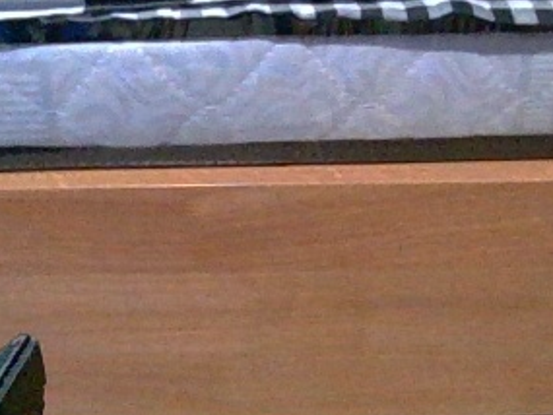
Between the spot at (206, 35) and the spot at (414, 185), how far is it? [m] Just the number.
0.118

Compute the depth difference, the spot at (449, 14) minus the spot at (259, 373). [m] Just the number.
-0.077

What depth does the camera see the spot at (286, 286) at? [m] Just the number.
0.388

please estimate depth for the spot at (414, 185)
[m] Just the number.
0.363

